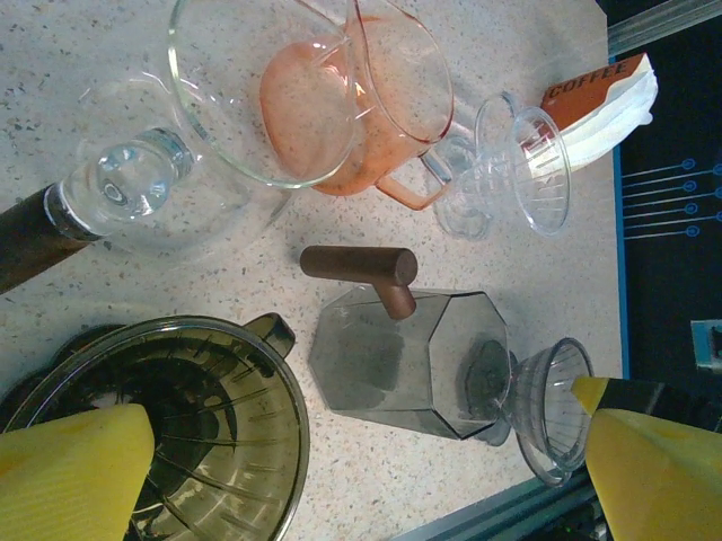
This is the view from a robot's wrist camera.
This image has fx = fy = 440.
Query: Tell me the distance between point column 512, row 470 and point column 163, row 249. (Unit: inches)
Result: 15.6
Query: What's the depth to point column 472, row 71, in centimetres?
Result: 44.5
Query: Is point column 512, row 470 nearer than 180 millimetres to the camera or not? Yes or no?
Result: No.
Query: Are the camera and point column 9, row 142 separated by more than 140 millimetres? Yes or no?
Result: Yes.
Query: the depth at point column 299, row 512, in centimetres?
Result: 27.3
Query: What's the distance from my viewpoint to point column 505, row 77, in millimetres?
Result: 493
